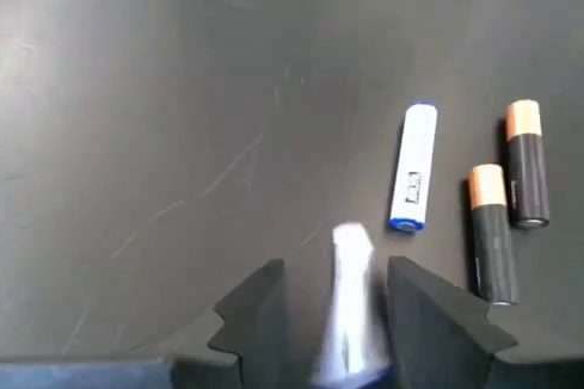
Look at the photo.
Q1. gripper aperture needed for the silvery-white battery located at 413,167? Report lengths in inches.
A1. 0.4in

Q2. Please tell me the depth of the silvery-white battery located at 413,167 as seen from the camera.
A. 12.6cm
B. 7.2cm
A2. A

